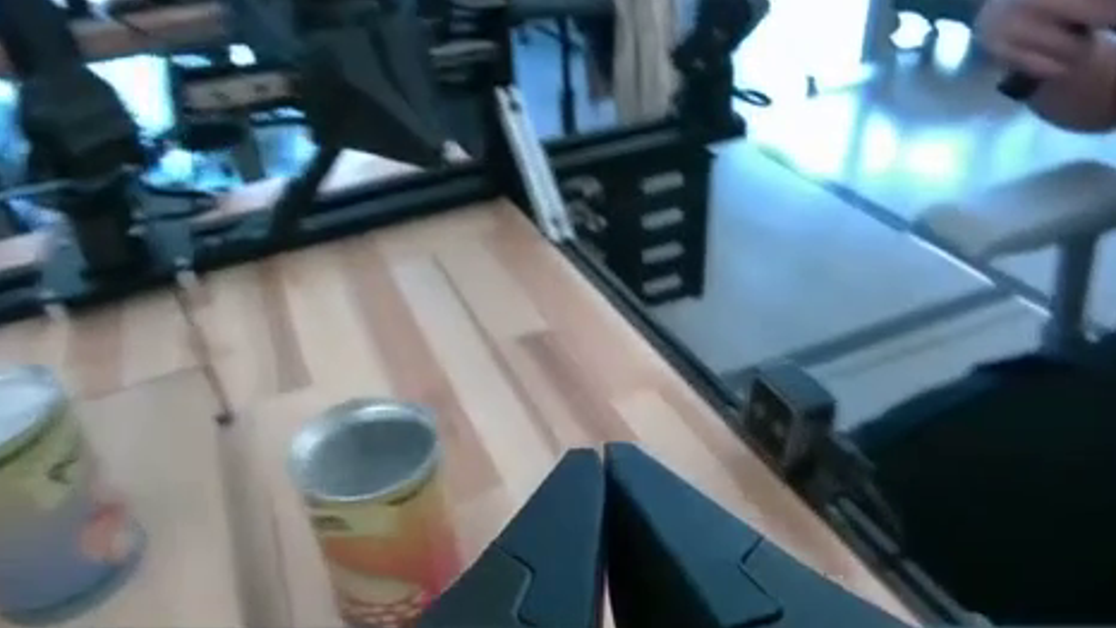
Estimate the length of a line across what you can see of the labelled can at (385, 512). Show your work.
Real size ~ 5.6 cm
Opposite edges: (313, 526), (443, 502)
Apparent size = sqrt((443 - 313)**2 + (526 - 502)**2) = 132 px
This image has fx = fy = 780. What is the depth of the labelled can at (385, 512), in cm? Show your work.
Distance = focal length * real size / apparent size = 780 * 5.6 / 132 = 33.1 cm
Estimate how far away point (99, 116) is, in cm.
60.7
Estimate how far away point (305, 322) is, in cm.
61.9
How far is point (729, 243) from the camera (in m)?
2.438
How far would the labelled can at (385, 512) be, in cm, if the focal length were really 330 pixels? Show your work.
Distance = focal length * real size / apparent size = 330 * 5.6 / 132 = 14.0 cm
